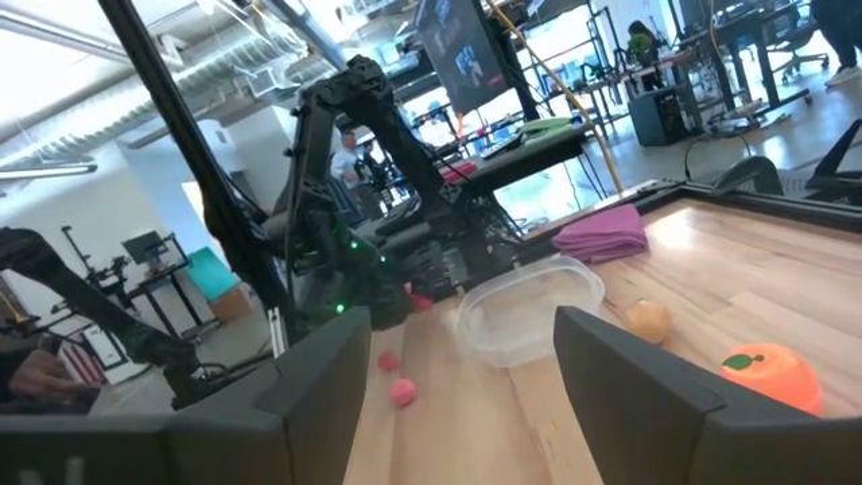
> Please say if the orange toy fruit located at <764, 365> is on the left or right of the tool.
That's right.
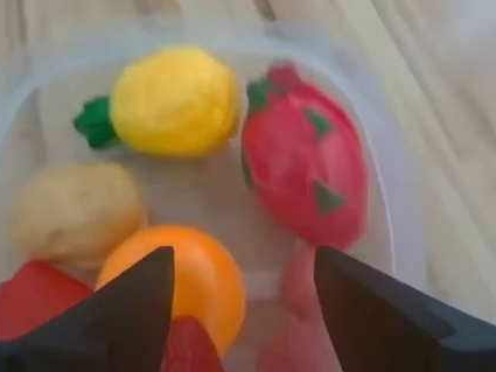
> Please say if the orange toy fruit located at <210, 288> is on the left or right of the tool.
That's left.
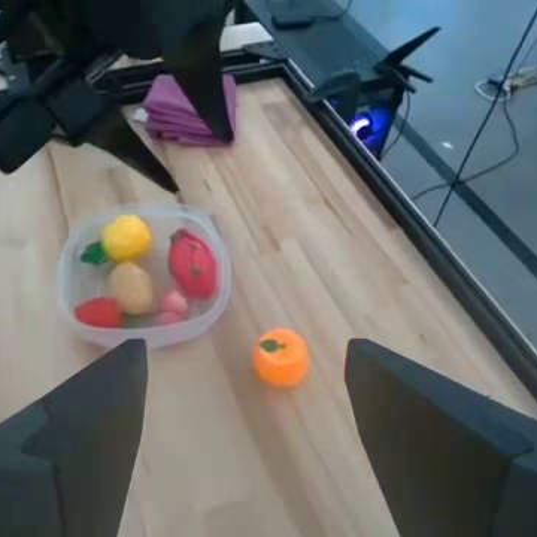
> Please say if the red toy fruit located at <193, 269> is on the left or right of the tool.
That's left.
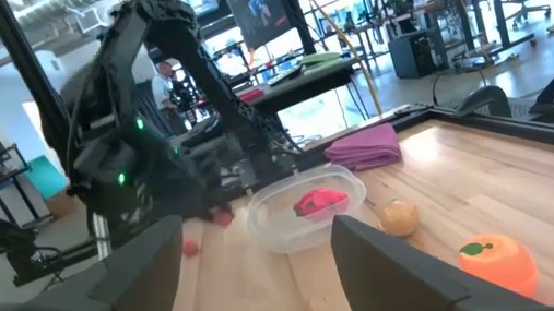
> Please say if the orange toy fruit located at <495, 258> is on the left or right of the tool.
That's right.
